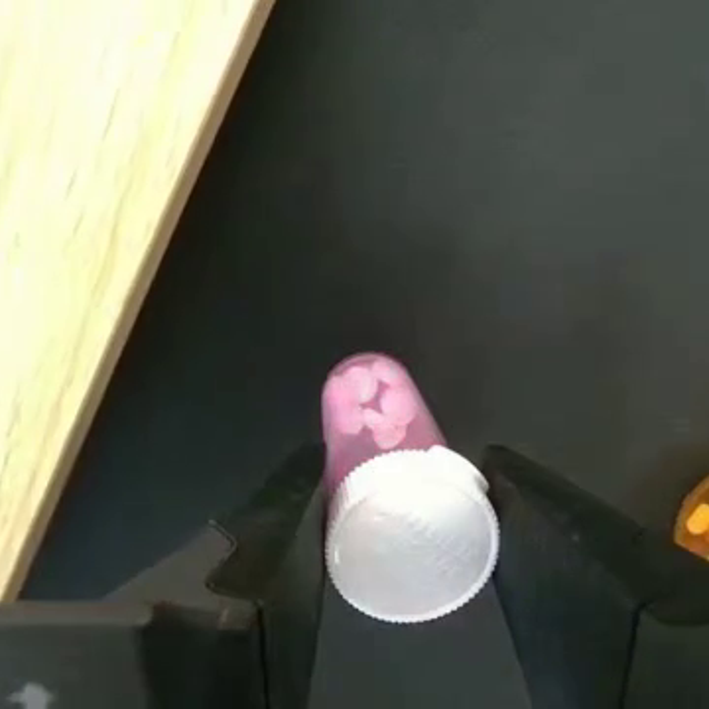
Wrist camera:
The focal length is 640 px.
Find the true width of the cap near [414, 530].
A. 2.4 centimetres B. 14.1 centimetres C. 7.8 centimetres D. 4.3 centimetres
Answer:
A
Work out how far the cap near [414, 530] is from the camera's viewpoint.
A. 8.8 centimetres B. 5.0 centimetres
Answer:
A
